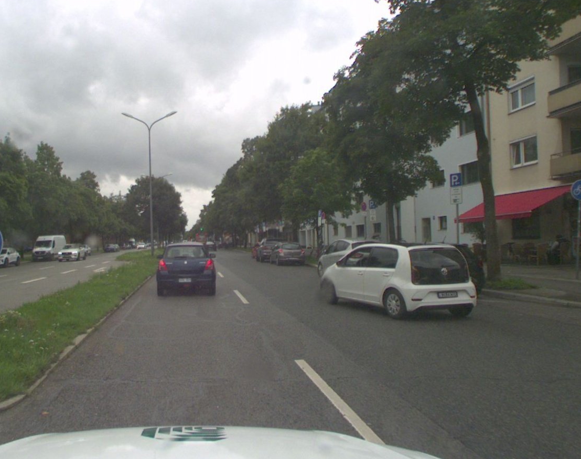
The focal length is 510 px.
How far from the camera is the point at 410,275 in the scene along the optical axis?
10.1 metres

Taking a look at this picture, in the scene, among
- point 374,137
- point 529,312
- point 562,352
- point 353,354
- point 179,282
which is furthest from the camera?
point 374,137

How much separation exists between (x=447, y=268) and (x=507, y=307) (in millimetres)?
3365

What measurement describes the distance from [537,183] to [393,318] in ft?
62.7

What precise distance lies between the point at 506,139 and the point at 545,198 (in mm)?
5438

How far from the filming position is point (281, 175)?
133 feet

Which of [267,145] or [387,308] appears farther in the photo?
[267,145]

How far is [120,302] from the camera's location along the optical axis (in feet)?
36.8

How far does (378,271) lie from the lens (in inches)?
427

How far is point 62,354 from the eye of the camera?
6.05 m

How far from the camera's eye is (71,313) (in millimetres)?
8293

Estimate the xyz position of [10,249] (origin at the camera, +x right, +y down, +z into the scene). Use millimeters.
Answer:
(-3575, 252, 5866)

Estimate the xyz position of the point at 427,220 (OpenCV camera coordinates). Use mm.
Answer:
(8653, -626, 37518)

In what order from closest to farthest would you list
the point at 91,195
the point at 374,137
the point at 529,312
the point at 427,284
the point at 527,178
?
the point at 427,284 < the point at 529,312 < the point at 374,137 < the point at 527,178 < the point at 91,195

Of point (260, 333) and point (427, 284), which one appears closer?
point (260, 333)

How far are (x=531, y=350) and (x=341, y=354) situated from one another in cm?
264

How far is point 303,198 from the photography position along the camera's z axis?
110ft

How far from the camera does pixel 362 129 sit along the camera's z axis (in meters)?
21.7

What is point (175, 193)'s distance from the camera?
5563cm

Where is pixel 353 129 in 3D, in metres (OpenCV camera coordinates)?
(2.47, -4.43, 24.08)

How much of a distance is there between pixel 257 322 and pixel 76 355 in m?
3.78

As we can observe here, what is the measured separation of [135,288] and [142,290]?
97 centimetres

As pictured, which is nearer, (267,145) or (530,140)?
(530,140)
